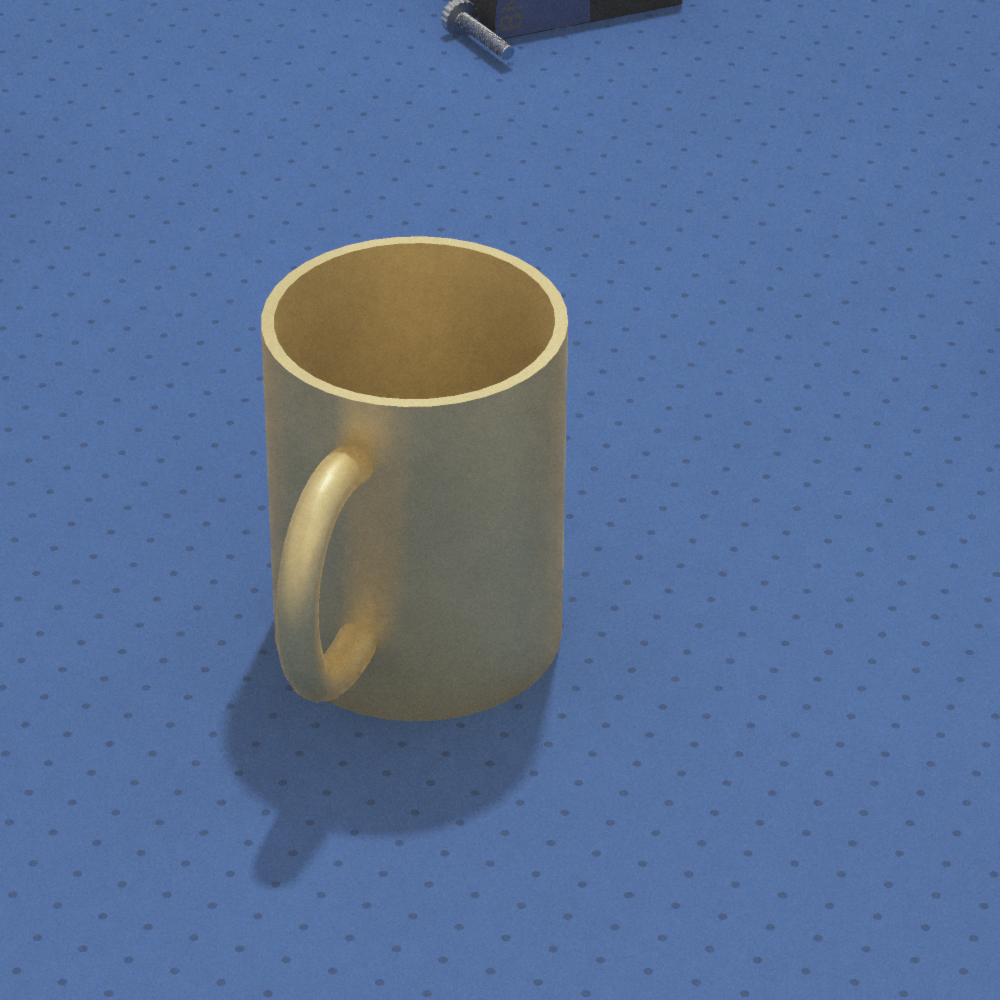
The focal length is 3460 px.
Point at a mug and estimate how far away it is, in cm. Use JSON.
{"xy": [416, 475], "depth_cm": 79.7}
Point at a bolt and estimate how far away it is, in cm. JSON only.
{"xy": [467, 22], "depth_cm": 110.7}
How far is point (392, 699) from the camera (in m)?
0.838
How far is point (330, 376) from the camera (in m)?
0.855
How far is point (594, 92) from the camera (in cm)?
108.6
